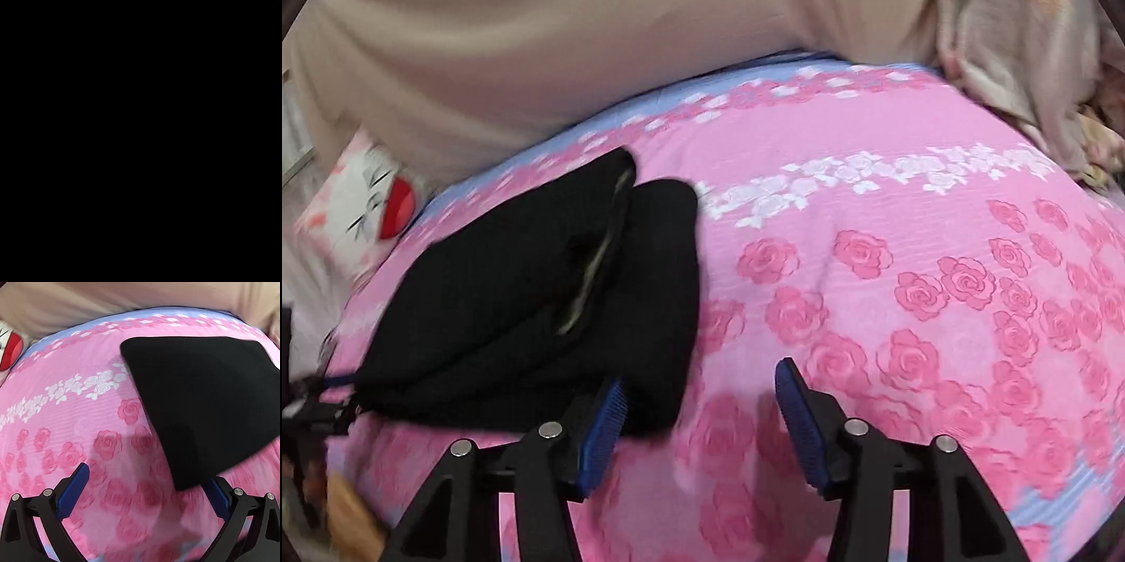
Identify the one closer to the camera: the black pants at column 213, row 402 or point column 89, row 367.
black pants at column 213, row 402
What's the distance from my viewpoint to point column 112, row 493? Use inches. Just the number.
4.7
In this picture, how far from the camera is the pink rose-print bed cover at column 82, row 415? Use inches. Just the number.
6.7
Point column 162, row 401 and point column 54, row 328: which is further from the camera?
point column 54, row 328
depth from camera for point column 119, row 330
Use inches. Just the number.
12.3
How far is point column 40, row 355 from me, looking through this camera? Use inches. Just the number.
12.7
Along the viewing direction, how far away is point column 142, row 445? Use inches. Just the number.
5.6
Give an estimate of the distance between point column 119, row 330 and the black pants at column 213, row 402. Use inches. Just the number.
12.9
